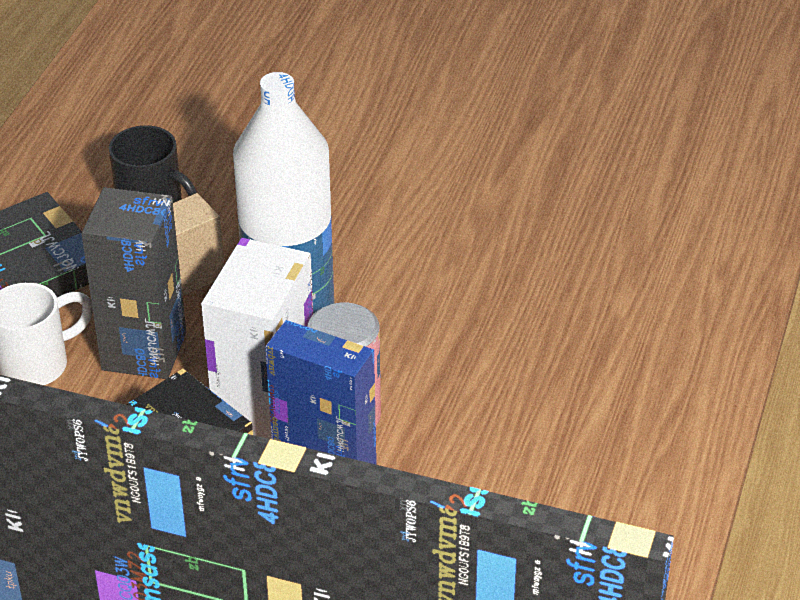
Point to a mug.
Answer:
[36, 331]

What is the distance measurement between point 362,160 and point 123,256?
0.426 meters

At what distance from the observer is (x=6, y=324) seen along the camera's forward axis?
1.995m

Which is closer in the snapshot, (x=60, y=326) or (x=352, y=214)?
(x=60, y=326)

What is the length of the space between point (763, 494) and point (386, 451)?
1300mm

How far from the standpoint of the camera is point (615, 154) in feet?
7.357

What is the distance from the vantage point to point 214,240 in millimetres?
2057

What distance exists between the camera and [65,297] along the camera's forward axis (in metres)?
1.975

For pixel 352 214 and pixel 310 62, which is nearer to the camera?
pixel 352 214

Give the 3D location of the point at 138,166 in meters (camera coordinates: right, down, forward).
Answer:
(-0.264, -0.135, 2.059)

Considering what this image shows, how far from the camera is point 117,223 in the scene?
1.885 metres

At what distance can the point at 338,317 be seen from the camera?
187.4cm

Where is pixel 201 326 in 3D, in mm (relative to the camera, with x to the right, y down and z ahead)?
(-199, 27, 2043)

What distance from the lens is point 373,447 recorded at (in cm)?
183.7

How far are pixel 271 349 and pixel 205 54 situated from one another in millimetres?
712

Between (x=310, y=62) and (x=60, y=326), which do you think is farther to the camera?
(x=310, y=62)

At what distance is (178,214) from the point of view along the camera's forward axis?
6.701 ft

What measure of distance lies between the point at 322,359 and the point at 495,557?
0.598 meters
